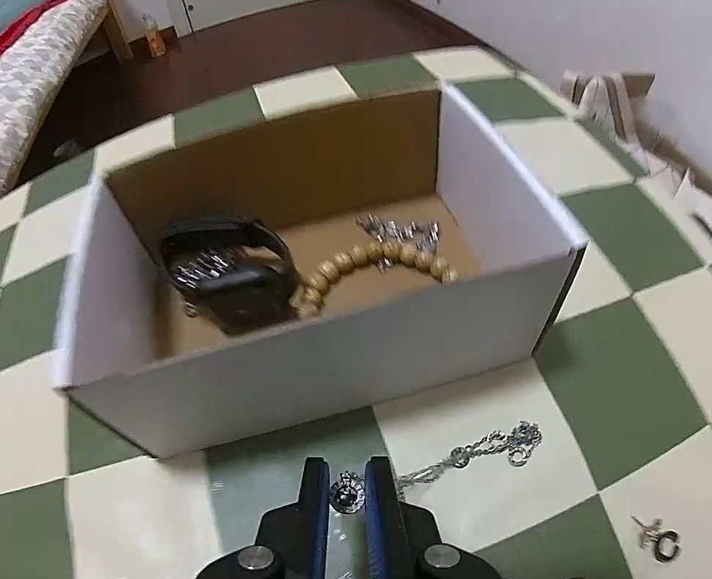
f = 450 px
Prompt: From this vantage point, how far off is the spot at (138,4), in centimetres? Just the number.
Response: 158

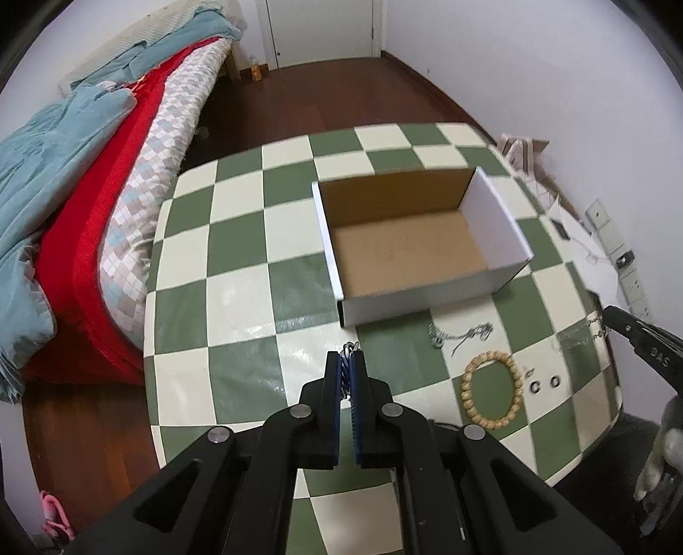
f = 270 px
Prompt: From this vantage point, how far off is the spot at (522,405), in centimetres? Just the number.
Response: 19

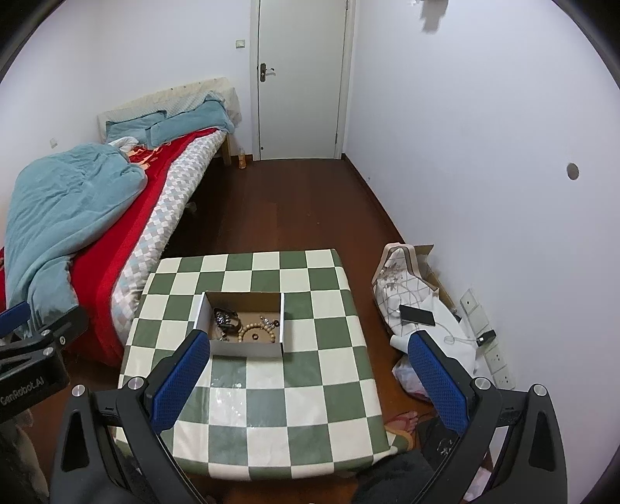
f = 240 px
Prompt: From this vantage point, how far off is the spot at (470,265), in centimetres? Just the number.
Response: 78

